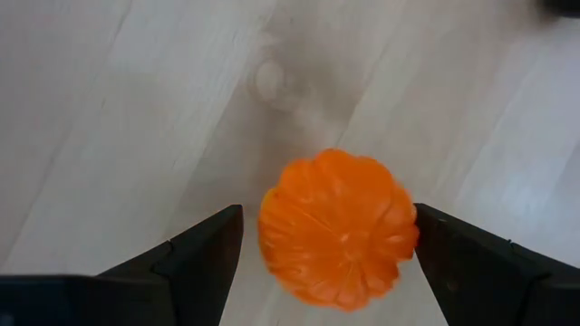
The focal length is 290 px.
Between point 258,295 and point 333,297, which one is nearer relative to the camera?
point 333,297

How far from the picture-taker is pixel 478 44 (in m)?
0.123

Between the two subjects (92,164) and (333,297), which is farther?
(92,164)

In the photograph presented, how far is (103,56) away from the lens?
107 millimetres

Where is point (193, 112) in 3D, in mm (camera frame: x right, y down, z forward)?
(-38, -20, 112)

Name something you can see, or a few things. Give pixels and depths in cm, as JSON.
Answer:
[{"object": "small orange toy pumpkin", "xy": [337, 229], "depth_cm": 8.8}]

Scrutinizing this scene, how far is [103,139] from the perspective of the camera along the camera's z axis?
0.357ft

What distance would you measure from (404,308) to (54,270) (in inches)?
5.54

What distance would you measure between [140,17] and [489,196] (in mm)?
159

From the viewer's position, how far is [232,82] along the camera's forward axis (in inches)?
4.44

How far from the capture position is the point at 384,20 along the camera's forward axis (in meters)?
0.118

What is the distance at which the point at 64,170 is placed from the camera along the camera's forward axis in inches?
4.26

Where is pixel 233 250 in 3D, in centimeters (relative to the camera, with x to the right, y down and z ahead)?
(-1.9, 2.7, 9.3)

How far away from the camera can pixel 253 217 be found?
11.7 centimetres

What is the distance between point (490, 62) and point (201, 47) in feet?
0.393

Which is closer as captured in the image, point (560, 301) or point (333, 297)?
point (560, 301)

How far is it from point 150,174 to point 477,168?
0.134 m

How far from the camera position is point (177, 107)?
0.365ft
